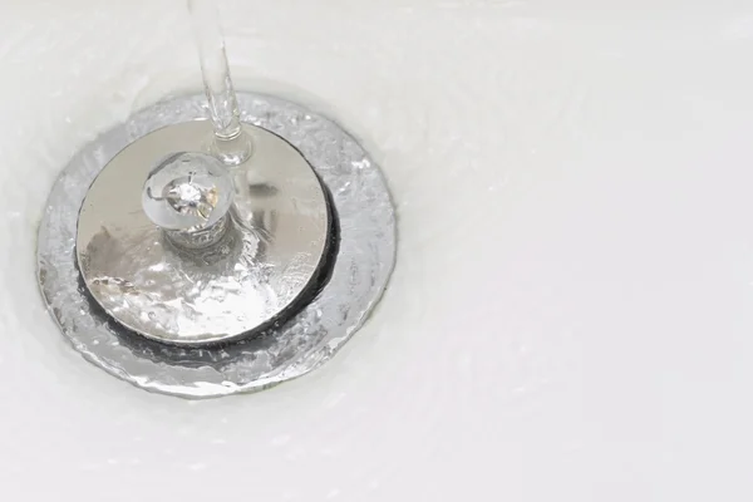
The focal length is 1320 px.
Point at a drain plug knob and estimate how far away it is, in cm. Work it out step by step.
Position in the image: (190, 198)
Edge pixels: (177, 153), (202, 247)
Size in pixels = sqrt((202 - 177)^2 + (247 - 153)^2) = 97 px
Physical size: about 1.8 cm
Depth = focal length * physical size / size in pixels = 1320 * 1.8 / 97 = 24.5 cm
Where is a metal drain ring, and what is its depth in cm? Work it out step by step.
Position in the image: (279, 341)
Edge pixels: (48, 306), (394, 221)
Size in pixels = sqrt((394 - 48)^2 + (306 - 221)^2) = 356 px
Physical size: about 7.0 cm
Depth = focal length * physical size / size in pixels = 1320 * 7.0 / 356 = 26.0 cm
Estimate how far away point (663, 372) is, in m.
0.243
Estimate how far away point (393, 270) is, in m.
0.260
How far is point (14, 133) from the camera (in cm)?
27.1
